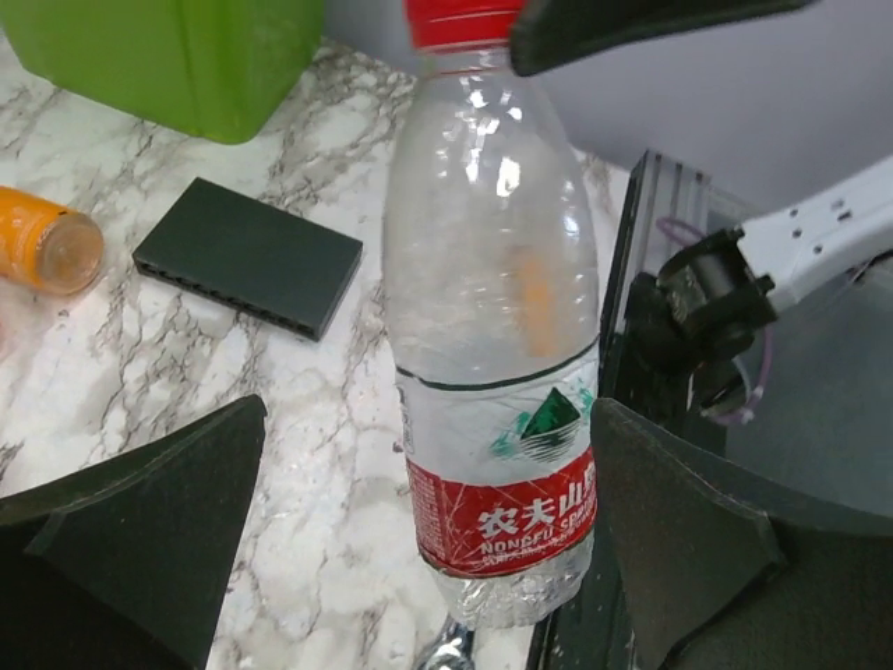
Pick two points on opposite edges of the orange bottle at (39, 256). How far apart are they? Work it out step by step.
Physical size ≈ 6.0 cm
Edge pixels: (29, 285), (57, 206)
Size in the image = sqrt((57 - 29)^2 + (285 - 206)^2) = 84 px
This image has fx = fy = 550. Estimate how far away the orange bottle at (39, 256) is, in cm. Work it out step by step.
Distance from the camera = focal length * physical size / size in the image = 550 * 6.0 / 84 = 39.3 cm
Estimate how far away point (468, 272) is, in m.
0.140
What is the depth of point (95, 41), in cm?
46.8
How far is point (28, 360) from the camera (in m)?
0.392
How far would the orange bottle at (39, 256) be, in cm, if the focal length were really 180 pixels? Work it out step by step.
Distance from the camera = focal length * physical size / size in the image = 180 * 6.0 / 84 = 12.9 cm
